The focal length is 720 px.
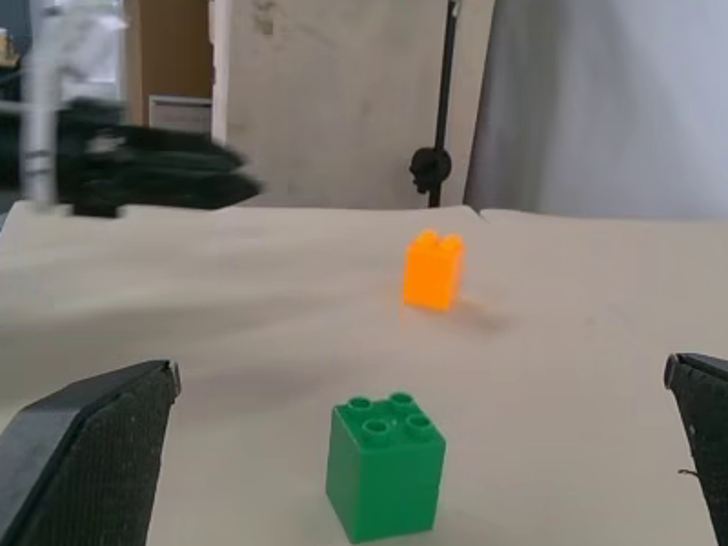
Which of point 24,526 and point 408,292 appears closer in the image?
point 24,526

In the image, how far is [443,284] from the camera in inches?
17.77

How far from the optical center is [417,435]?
242 millimetres

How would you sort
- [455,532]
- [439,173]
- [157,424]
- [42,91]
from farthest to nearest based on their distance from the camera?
[439,173]
[42,91]
[455,532]
[157,424]

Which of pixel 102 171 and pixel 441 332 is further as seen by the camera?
pixel 441 332

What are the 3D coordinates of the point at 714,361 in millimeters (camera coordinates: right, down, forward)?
(47, 12, 94)

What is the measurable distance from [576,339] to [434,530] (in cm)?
21.6

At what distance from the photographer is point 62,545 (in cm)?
6.6

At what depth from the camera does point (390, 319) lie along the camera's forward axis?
436 millimetres

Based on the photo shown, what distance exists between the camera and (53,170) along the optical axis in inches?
13.25

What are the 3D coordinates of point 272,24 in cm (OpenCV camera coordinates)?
(-13.1, -35.5, 106.0)

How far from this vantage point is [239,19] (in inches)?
40.92

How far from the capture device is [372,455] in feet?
0.765

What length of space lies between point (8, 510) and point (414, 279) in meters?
0.403

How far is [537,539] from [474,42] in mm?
1049

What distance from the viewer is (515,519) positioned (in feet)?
0.871

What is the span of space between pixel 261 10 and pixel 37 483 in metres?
1.063

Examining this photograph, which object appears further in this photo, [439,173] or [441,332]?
[439,173]

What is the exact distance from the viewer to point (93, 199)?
347 millimetres

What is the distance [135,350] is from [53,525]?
310 mm

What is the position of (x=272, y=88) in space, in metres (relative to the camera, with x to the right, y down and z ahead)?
(-0.136, -0.273, 1.096)

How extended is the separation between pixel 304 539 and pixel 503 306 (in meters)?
0.265

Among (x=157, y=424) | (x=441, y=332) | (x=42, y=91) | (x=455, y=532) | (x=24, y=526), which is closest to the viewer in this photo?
(x=24, y=526)
